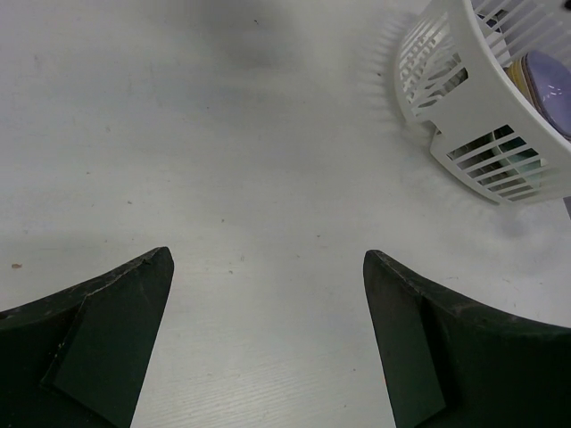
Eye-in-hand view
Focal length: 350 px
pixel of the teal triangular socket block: No teal triangular socket block visible.
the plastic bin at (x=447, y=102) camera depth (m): 0.456
